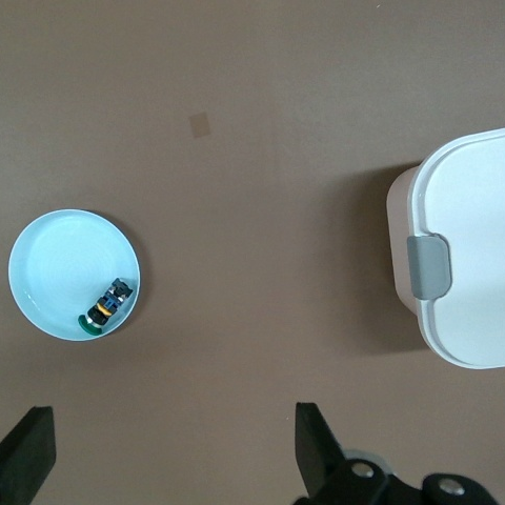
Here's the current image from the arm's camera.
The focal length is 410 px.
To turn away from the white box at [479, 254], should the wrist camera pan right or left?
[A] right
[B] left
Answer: [B] left
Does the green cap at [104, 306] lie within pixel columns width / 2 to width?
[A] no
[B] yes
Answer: [A] no
